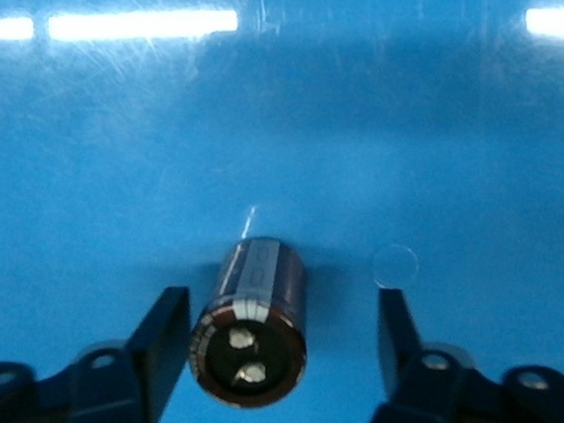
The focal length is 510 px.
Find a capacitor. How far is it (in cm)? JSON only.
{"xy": [248, 321], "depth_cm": 12.7}
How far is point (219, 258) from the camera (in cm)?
17.3
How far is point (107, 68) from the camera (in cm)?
16.1
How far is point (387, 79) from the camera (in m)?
0.165
